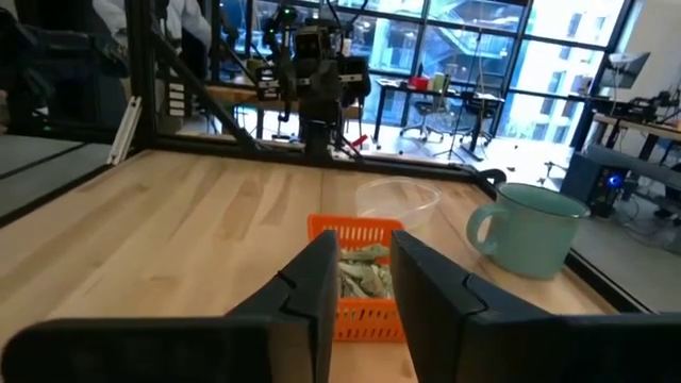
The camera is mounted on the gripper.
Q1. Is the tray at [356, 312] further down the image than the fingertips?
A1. yes

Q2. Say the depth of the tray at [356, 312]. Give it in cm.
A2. 28.8 centimeters

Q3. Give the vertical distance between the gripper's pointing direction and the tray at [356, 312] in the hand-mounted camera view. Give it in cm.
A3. down: 14.1 centimeters

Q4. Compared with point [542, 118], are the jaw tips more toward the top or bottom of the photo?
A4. bottom

